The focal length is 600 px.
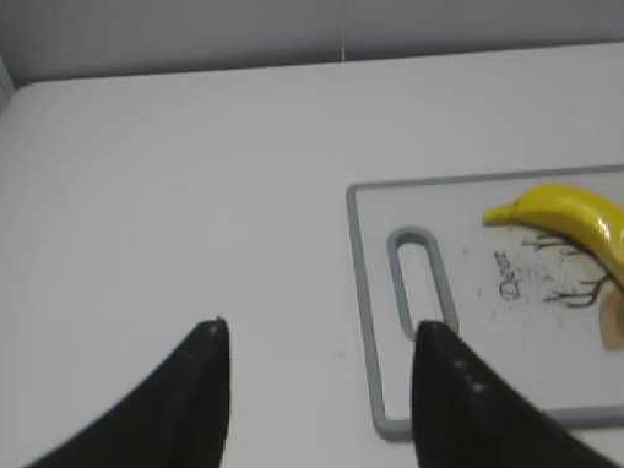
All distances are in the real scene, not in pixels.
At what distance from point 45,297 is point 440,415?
434 mm

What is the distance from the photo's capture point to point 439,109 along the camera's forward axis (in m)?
0.608

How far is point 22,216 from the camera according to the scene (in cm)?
53.4

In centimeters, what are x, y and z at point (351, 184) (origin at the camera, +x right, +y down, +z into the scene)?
(3.5, -4.4, 53.6)

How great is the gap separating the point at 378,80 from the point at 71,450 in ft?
2.023

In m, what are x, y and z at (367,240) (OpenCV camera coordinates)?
(0.044, 0.005, 0.485)

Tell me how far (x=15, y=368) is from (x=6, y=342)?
2.6cm

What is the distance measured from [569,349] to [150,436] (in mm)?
383

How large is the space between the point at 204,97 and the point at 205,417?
1.922ft

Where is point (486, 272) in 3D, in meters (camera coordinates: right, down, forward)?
(0.130, 0.029, 0.453)

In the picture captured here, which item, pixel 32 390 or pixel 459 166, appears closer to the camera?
pixel 32 390

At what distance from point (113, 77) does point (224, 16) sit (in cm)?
15.3

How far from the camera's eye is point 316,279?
466 millimetres

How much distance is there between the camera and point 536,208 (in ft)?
1.533

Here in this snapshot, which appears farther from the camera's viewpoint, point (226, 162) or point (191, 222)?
point (226, 162)

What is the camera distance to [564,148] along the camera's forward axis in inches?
21.84

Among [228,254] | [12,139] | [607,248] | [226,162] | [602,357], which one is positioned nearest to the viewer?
[602,357]

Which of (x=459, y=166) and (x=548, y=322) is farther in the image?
(x=459, y=166)

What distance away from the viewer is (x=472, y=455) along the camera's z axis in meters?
0.084

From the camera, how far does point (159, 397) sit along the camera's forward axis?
0.088 metres

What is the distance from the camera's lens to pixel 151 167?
22.46 inches

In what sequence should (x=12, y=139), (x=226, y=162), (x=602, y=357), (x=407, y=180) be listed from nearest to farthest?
(x=602, y=357) → (x=407, y=180) → (x=226, y=162) → (x=12, y=139)

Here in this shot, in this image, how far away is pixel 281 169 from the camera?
55.8cm
